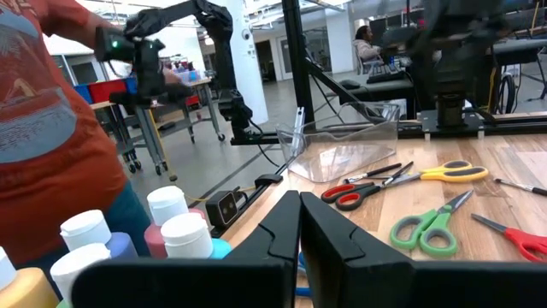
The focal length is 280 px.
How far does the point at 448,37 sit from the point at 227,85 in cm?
57.2

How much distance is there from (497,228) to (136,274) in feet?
1.442

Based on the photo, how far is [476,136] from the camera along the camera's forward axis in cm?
65.0

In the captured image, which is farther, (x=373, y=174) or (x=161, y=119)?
(x=161, y=119)

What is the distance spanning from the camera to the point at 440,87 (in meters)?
0.627

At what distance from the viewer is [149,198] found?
0.220m

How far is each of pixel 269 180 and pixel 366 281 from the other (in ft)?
1.867

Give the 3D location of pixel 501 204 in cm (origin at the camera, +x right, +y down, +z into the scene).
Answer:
(32.7, 7.1, 39.5)

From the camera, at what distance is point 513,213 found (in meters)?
0.375

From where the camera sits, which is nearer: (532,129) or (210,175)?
(532,129)

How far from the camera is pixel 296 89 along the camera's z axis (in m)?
0.783

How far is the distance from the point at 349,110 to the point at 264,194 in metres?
0.361

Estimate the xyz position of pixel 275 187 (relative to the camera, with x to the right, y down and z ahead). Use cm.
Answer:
(0.5, 6.8, 58.8)

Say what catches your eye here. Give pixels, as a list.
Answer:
- orange shirt (50,128)

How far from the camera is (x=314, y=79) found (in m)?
0.801

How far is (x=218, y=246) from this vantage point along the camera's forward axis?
19.3 cm

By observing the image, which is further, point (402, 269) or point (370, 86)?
point (370, 86)

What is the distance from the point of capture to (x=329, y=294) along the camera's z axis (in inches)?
2.71
